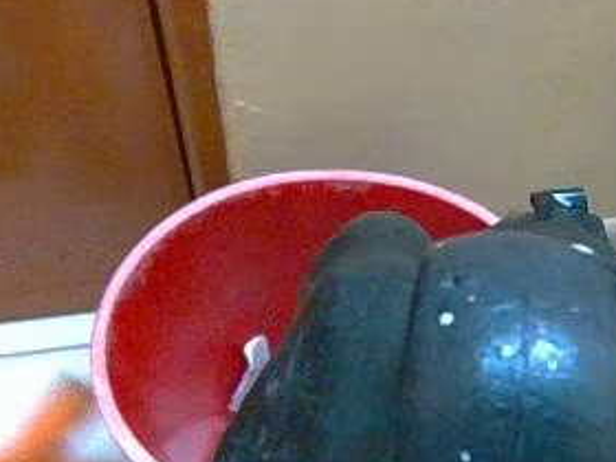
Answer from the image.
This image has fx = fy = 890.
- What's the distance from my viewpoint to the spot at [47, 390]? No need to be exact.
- About 85 cm
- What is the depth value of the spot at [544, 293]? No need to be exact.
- About 6 cm
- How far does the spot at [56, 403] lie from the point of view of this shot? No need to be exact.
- About 69 cm
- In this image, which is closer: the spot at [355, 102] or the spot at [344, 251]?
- The spot at [344, 251]
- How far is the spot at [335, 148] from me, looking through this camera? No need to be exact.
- About 74 cm
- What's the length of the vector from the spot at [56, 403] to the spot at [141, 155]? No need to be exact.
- About 20 cm
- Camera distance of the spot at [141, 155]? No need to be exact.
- About 74 cm
